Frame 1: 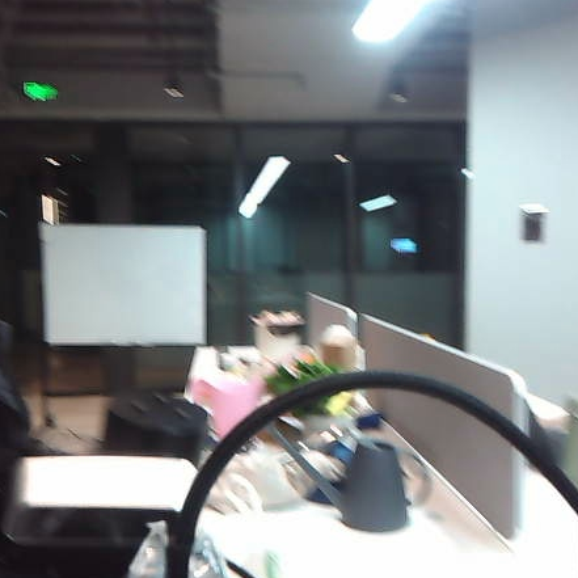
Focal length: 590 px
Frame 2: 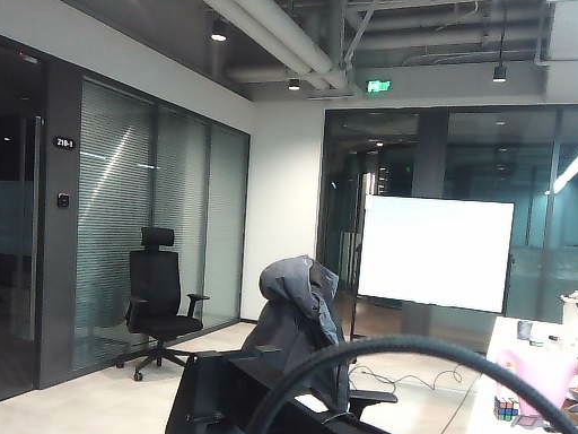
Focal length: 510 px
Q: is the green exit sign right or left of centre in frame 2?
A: Right
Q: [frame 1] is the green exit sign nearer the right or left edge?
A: Left
